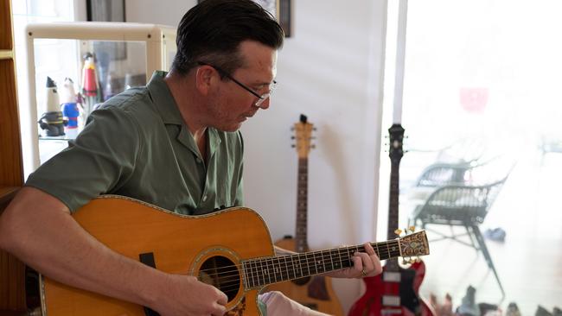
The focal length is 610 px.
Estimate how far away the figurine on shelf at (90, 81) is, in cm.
217.0
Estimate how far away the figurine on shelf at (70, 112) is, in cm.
212.5
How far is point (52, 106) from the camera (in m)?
2.04
